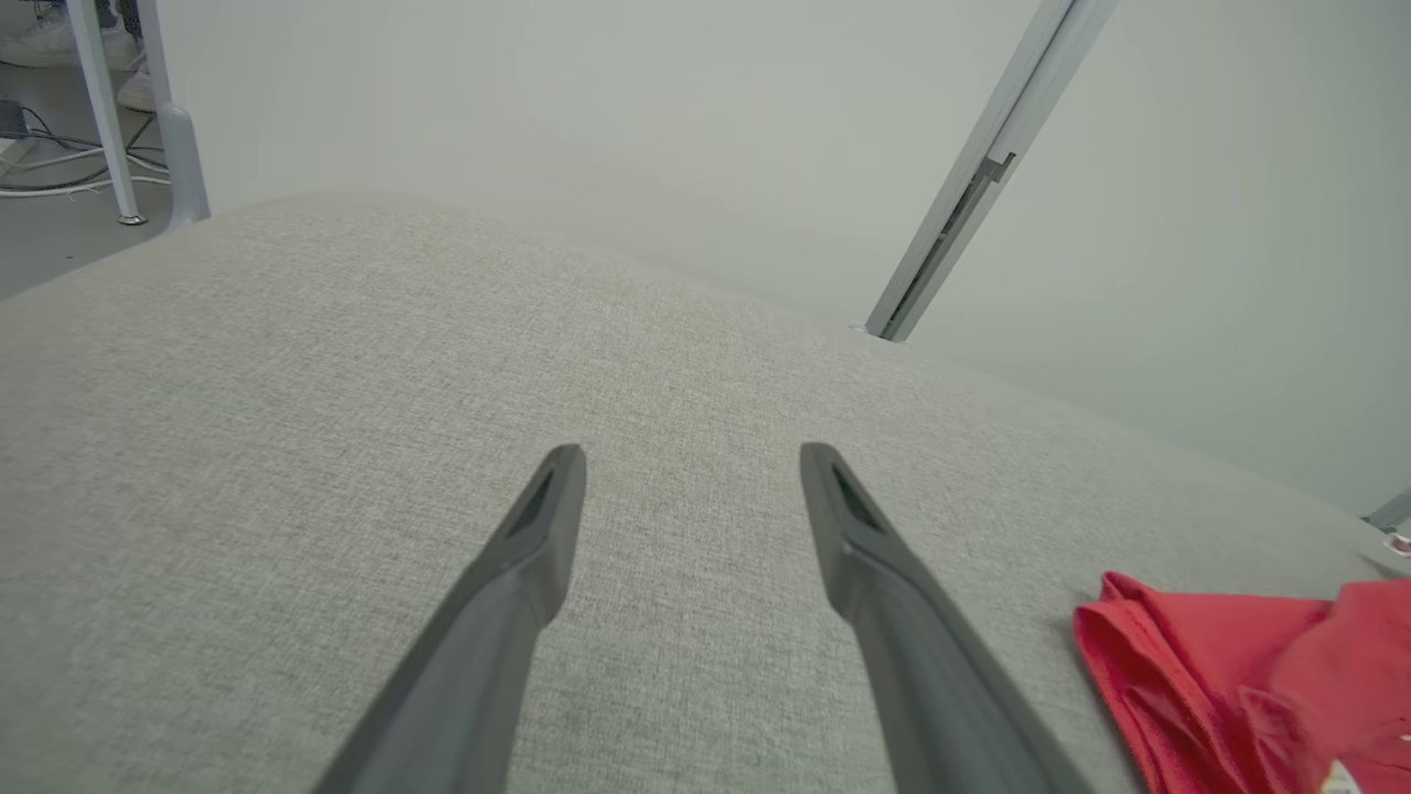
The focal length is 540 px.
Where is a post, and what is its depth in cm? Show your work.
Location: (972, 175)
Endpoints: (963, 149), (1009, 177)
Apparent span = √((1009 - 963)² + (177 - 149)²) = 54 px
True span ≈ 6.8 cm
Distance from the camera = focal length · true span / apparent span = 540 · 6.8 / 54 = 68.0 cm
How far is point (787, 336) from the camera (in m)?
0.370
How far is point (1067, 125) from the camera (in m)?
0.623
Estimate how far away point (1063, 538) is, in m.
0.265
